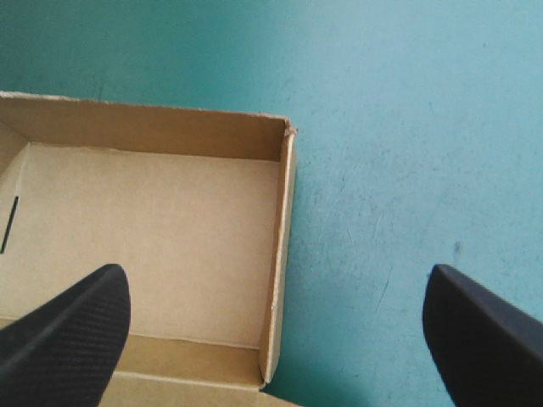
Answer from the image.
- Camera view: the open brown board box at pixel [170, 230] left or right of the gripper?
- Left.
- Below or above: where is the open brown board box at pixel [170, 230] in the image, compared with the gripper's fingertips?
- Above.
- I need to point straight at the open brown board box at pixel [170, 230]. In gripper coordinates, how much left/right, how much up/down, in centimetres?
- Left: 9.9 centimetres, down: 11.2 centimetres.
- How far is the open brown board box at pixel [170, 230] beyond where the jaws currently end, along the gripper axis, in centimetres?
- 26.0 centimetres.
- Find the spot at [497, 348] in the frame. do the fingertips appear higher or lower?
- Higher.
